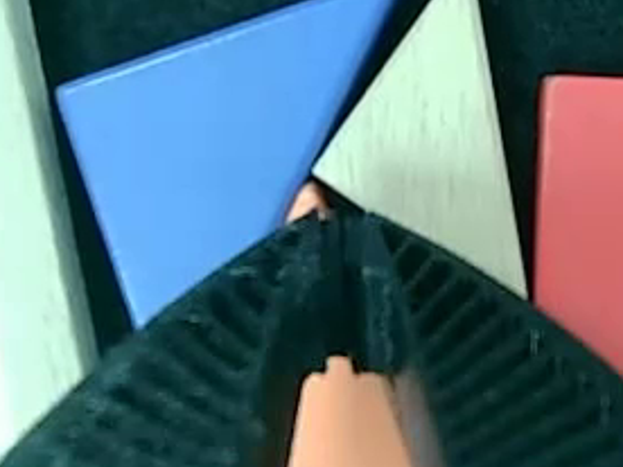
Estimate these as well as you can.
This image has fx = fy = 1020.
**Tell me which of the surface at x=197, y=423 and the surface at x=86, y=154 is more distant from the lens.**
The more distant is the surface at x=86, y=154.

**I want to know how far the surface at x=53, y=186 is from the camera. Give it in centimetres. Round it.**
About 14 centimeters.

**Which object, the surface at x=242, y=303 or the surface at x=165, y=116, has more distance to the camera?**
The surface at x=165, y=116 is the more distant one.

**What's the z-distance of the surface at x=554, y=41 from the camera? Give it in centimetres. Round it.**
It's about 13 centimeters away.

